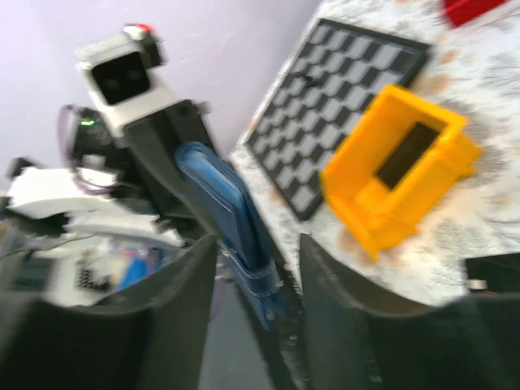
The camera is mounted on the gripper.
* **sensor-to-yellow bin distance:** 41.9 cm
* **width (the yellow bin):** 17.9 cm
